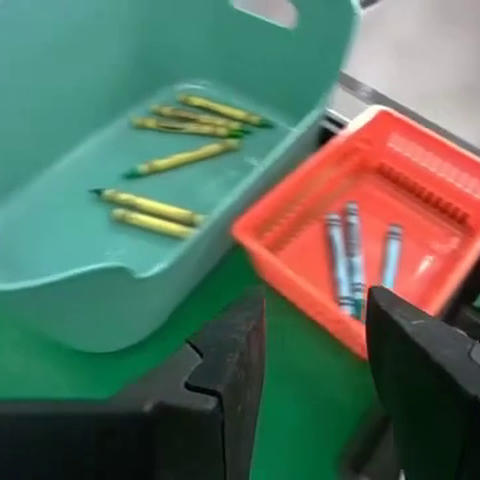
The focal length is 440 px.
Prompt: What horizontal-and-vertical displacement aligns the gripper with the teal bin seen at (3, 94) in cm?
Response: 19.1 left and 4.4 up

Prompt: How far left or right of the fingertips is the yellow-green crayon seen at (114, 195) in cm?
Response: 13.3 left

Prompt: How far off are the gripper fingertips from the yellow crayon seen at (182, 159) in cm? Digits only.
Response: 25.8

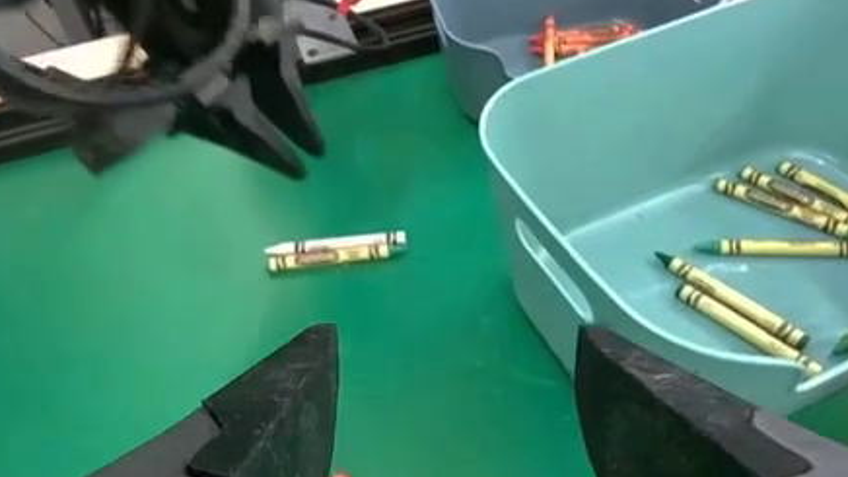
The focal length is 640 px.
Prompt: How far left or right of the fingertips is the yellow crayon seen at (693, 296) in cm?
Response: 14.7 right

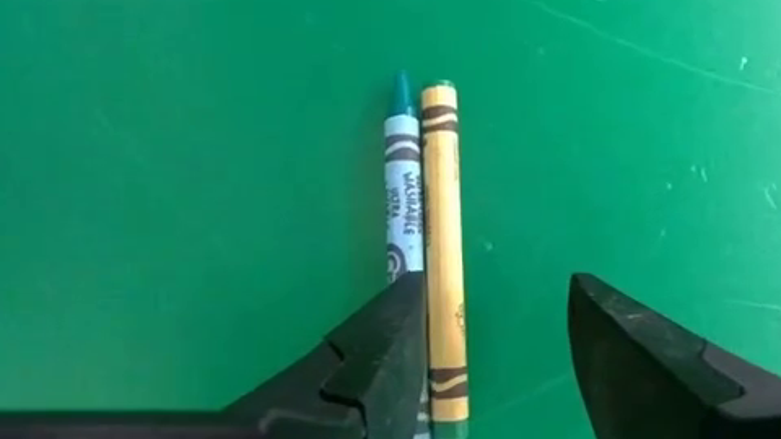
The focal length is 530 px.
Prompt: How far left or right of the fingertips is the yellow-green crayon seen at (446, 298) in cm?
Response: 1.3 left

